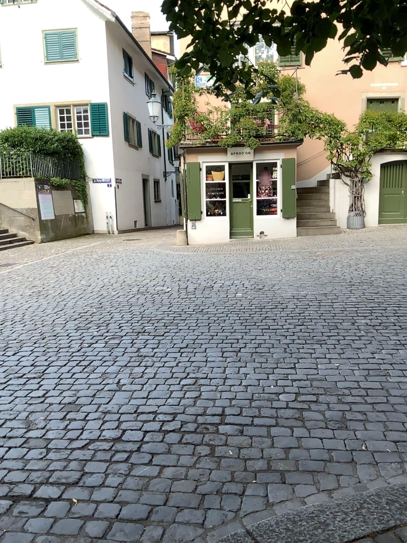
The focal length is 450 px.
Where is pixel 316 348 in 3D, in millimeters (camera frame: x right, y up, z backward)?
(1104, -771, -4457)

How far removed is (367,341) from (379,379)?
882 millimetres

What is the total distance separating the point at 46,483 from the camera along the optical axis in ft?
8.36

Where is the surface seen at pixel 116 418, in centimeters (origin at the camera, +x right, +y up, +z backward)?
(-63, -107, -326)

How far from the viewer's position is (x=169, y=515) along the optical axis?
2246 millimetres

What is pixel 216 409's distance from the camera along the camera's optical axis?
3336 mm

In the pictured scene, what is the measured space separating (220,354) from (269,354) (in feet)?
1.56

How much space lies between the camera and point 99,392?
12.1ft

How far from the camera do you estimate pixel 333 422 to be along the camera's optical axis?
3090 mm

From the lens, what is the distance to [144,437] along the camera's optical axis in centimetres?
299

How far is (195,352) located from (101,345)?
104cm

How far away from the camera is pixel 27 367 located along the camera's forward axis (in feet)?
14.1

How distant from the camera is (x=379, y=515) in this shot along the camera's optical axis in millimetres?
2051

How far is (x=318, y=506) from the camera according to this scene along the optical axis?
7.02ft

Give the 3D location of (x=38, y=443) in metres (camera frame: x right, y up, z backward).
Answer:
(-1.10, -1.14, -2.97)

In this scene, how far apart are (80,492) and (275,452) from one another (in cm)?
116
